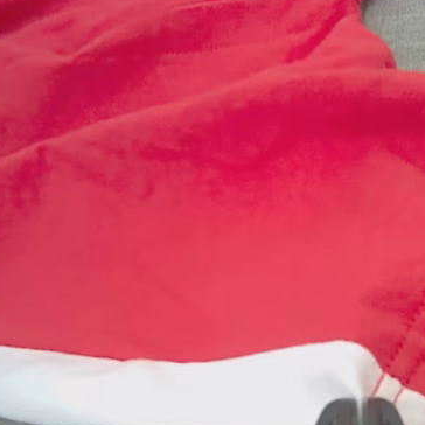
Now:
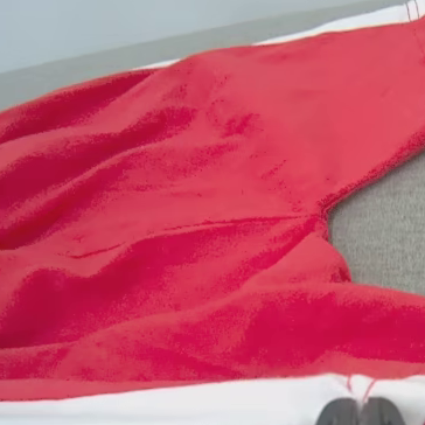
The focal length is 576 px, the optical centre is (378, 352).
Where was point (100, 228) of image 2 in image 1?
[71, 36]
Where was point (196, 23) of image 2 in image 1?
out of view
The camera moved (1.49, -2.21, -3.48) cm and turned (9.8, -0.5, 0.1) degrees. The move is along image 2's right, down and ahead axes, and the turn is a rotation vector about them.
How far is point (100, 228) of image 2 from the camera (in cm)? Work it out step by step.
Match in image 1: (71, 36)
Lens distortion: too large to triangulate
Depth by eye ≈ 25.7 cm
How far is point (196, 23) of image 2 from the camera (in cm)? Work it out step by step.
Match in image 1: out of view, so can't triangulate
Depth by eye ≈ 56.5 cm
